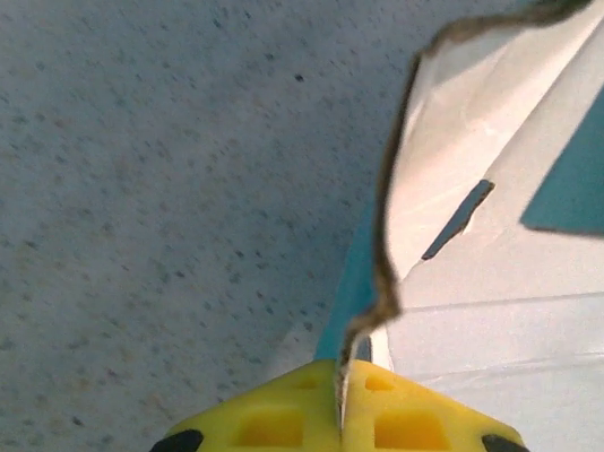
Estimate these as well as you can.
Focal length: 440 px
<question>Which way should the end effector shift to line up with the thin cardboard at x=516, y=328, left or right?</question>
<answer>right</answer>
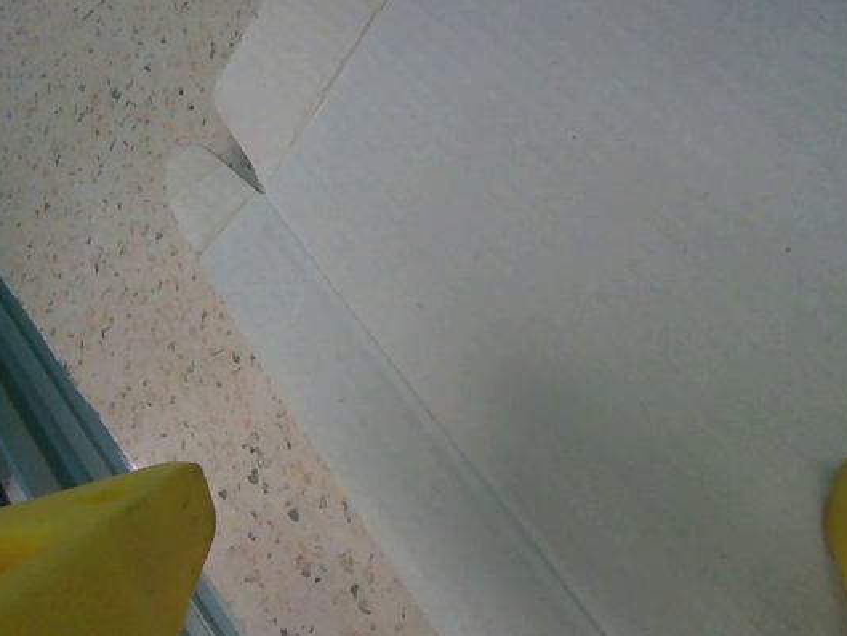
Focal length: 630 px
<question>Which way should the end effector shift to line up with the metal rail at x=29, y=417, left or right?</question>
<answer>left</answer>
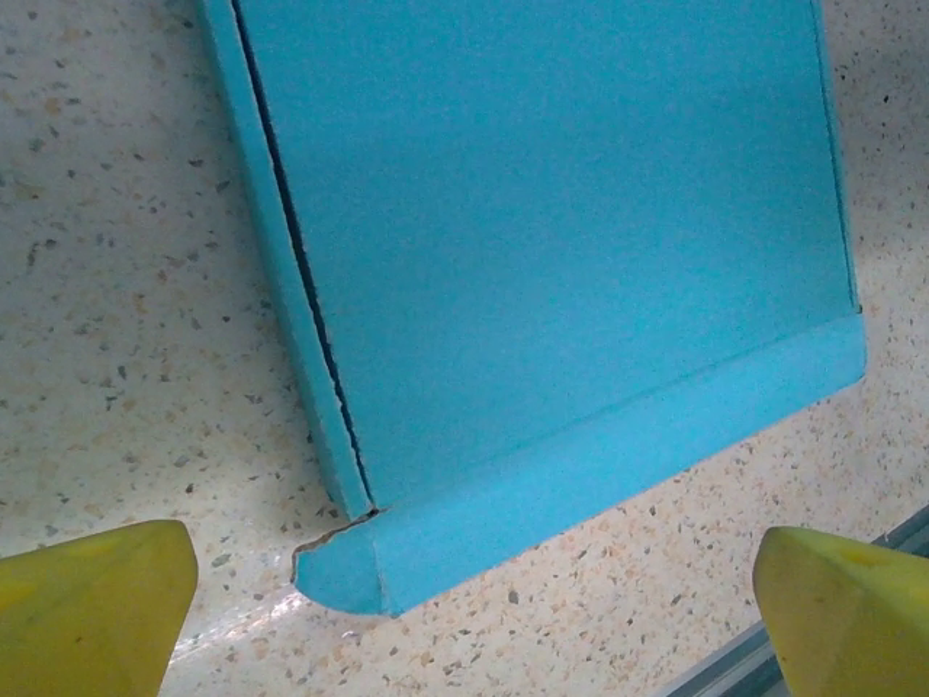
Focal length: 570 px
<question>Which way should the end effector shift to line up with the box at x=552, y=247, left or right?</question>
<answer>right</answer>
